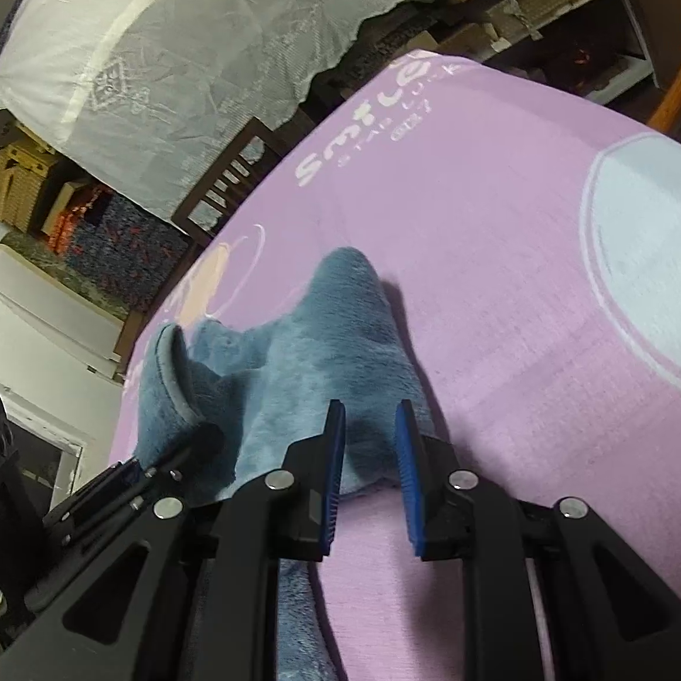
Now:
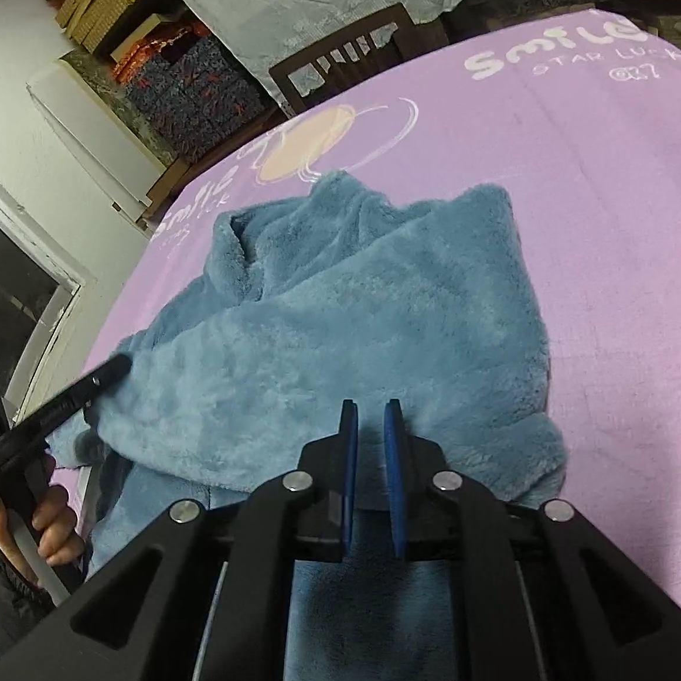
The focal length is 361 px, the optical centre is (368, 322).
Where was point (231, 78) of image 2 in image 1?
[150, 225]
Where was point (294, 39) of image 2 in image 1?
[186, 178]
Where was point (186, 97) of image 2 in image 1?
[119, 253]
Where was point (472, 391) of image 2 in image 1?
[248, 457]
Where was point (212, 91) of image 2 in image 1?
[138, 242]
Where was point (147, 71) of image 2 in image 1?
[77, 238]
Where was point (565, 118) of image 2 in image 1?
[348, 202]
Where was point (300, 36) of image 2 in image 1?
[190, 174]
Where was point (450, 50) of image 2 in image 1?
[287, 161]
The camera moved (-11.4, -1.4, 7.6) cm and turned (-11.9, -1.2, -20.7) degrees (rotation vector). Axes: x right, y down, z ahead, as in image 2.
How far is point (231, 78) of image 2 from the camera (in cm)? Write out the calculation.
Same point in image 1: (150, 225)
Lens distortion: too large to triangulate
Estimated depth: about 100.7 cm
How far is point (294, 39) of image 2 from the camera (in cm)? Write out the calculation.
Same point in image 1: (186, 178)
Lens distortion: too large to triangulate
Estimated depth: about 75.4 cm
